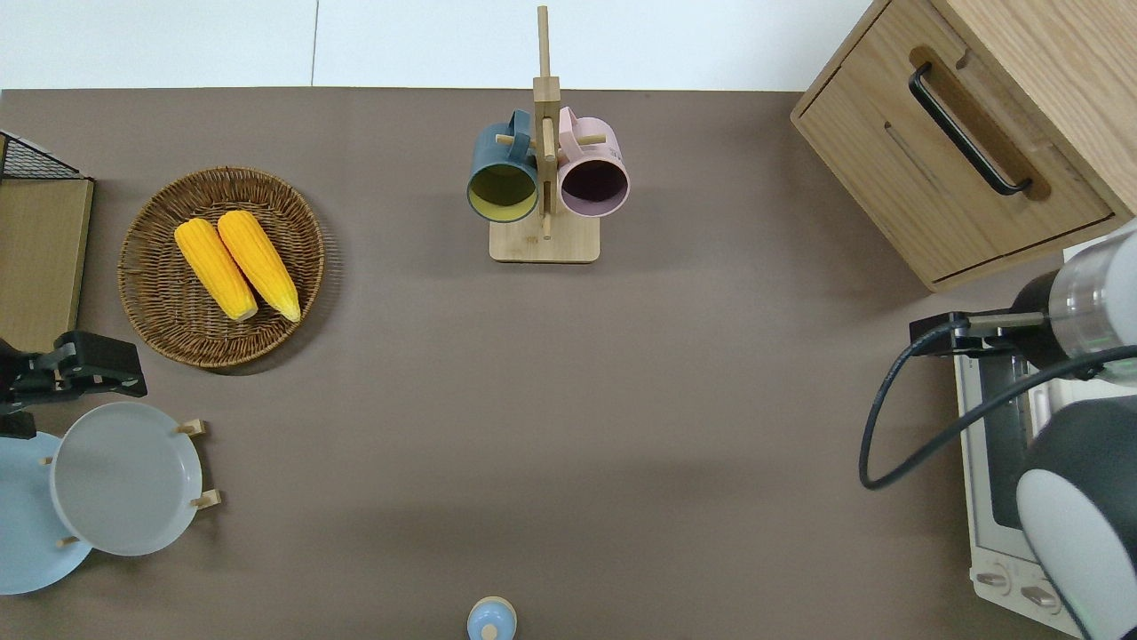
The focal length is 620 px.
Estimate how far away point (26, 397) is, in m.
0.431
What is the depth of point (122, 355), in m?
0.475
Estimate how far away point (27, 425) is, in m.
0.508
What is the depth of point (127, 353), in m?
0.477
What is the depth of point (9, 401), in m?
0.425
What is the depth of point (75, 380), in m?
0.457
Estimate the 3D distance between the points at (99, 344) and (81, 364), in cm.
2.6
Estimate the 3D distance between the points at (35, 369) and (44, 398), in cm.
2.7
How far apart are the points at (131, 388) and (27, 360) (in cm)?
8.9
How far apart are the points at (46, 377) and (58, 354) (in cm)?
1.9
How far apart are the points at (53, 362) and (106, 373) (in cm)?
3.3
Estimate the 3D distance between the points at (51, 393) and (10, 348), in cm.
4.6
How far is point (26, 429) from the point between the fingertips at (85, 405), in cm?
4.3
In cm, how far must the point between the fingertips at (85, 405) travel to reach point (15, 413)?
4.6
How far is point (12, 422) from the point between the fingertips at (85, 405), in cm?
4.7
